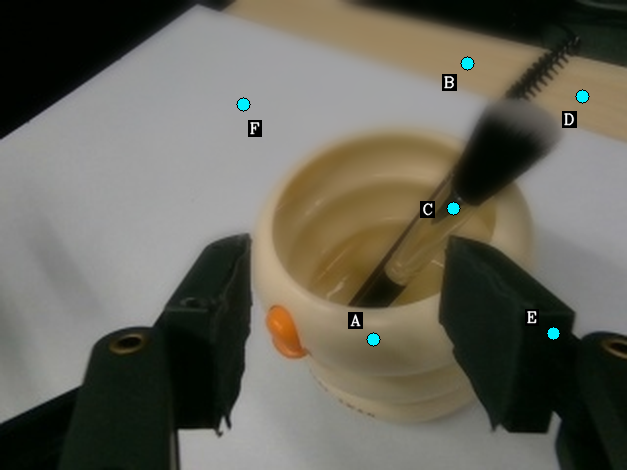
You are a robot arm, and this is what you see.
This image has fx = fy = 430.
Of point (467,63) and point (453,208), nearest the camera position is point (453,208).
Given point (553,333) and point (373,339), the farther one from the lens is point (373,339).
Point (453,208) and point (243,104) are 283 mm apart.
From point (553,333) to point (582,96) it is 327 mm.
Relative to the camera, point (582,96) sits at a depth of 324 mm.
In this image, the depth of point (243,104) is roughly 383 mm.
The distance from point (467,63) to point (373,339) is 330 mm.
